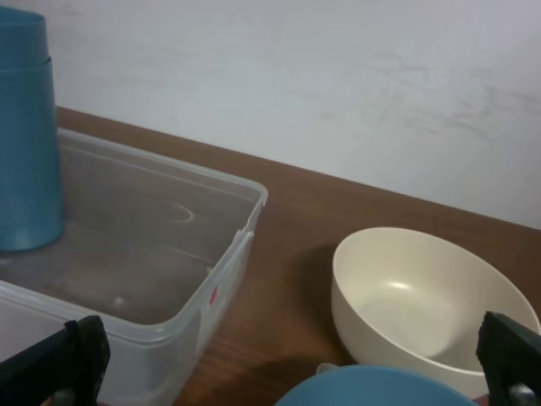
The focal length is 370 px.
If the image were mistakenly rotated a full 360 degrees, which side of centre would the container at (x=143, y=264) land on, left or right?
left
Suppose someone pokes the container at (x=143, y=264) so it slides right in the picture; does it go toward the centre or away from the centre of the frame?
toward the centre
